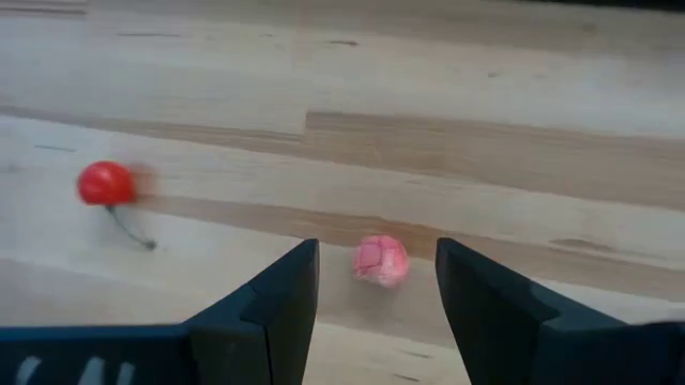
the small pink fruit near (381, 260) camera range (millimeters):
168
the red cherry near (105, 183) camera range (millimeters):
194
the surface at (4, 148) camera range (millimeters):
222
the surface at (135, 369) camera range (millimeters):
36
